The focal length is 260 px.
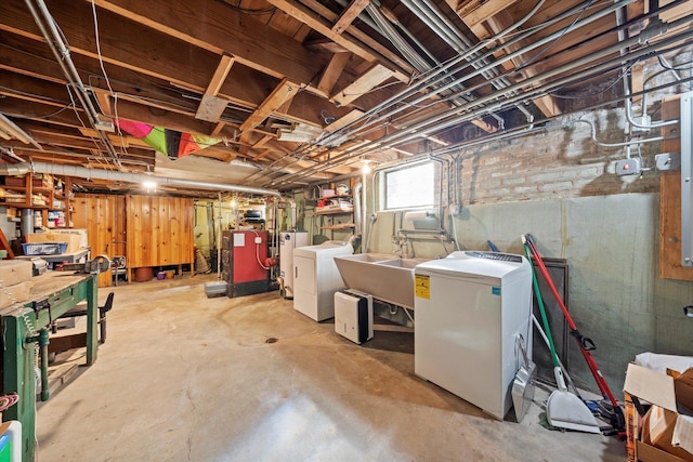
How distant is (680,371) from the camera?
148cm

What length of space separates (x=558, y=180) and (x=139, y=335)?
16.2 ft

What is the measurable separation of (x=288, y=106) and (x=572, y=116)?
2.43 m

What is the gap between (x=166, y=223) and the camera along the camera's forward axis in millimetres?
6582

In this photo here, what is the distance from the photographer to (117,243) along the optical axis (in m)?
6.17

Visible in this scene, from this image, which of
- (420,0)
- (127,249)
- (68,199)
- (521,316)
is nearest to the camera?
(420,0)

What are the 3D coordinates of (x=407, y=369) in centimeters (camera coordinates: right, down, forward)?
(59, 135, 248)

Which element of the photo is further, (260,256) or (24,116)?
(260,256)

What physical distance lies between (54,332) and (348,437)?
3.52 metres

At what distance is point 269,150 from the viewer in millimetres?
3279

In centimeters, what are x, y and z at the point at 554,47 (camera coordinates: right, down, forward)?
(128, -113, 156)

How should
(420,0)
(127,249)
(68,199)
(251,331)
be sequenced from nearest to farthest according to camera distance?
(420,0)
(251,331)
(68,199)
(127,249)

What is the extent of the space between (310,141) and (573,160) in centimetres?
239

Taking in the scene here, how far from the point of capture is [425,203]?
3.43 meters

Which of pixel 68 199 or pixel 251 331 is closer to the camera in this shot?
pixel 251 331

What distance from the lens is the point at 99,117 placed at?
7.08ft

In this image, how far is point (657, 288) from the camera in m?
1.88

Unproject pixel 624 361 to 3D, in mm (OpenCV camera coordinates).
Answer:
(2185, 1031, 2010)

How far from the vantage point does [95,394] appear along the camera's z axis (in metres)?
2.11

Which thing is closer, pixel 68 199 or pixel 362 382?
pixel 362 382

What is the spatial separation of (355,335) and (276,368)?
0.95m

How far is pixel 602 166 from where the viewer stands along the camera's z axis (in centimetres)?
207

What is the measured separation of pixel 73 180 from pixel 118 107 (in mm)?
4618
